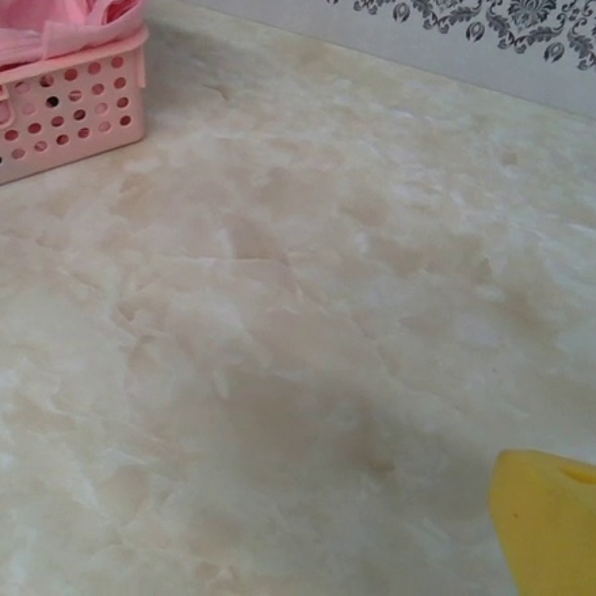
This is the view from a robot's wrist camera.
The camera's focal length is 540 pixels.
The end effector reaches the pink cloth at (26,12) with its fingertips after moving 124 millimeters left, 77 millimeters up and 301 millimeters forward.
